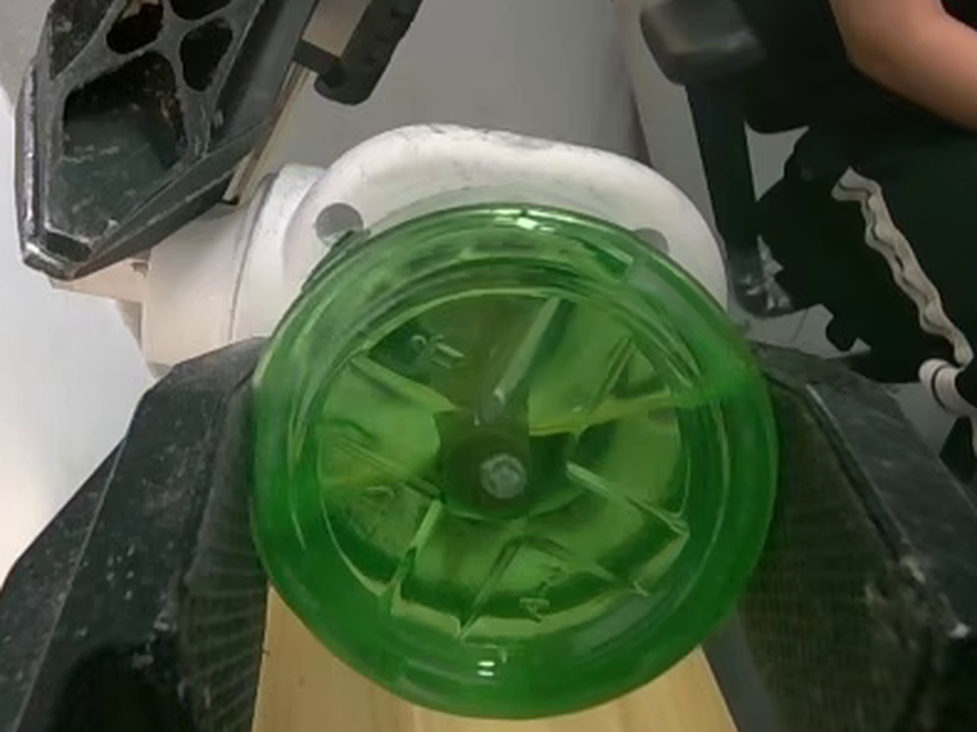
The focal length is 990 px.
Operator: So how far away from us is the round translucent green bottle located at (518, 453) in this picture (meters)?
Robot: It's 0.085 meters away.
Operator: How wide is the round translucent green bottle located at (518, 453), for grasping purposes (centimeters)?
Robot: Roughly 4.2 centimeters.
